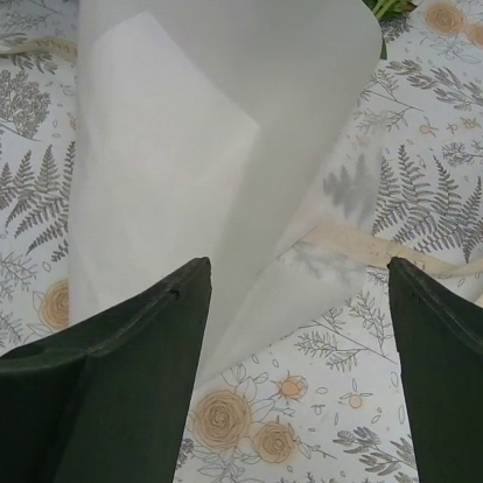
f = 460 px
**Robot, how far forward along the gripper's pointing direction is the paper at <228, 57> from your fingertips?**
22.7 cm

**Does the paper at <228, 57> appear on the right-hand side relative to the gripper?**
No

